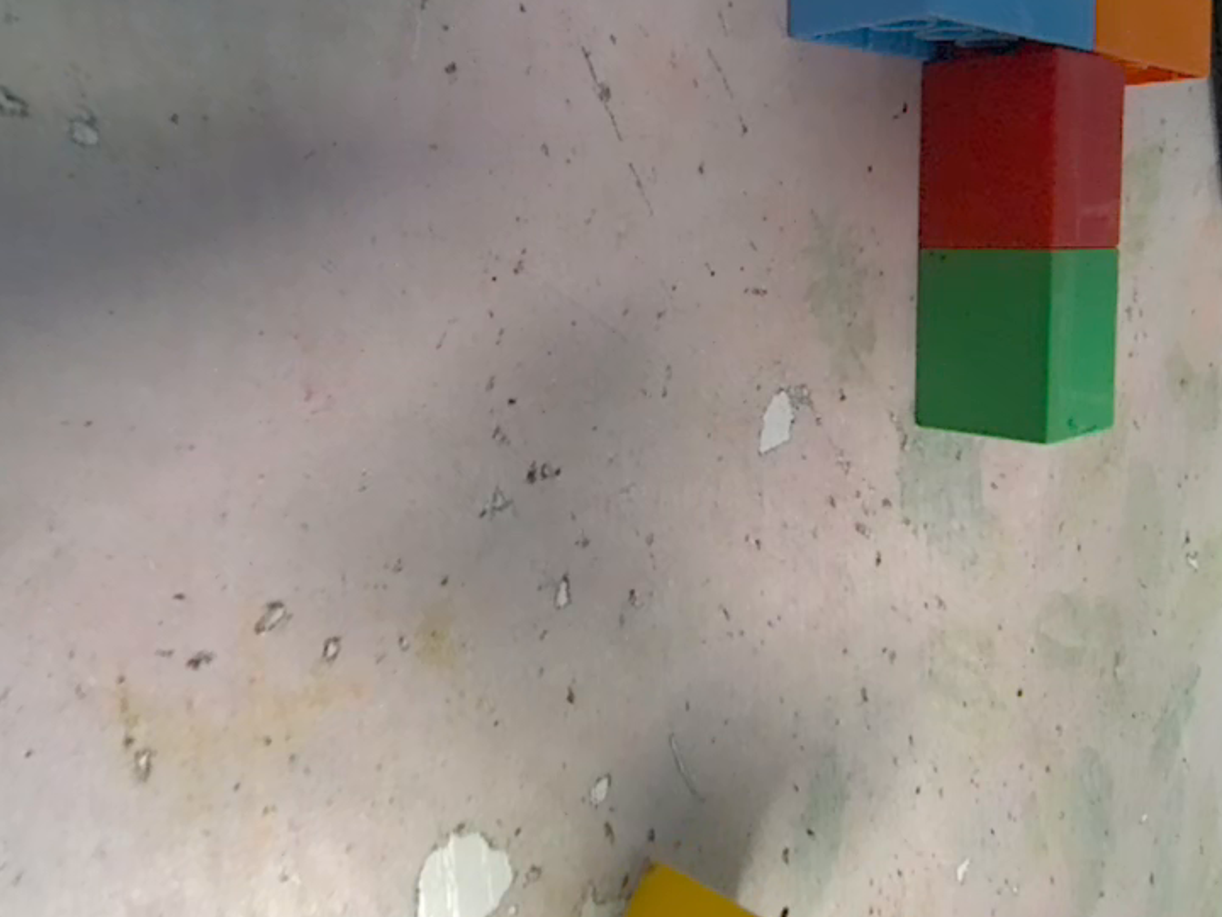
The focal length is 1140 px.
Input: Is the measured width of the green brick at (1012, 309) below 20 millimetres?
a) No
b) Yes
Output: a)
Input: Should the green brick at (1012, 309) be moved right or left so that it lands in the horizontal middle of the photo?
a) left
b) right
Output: a)
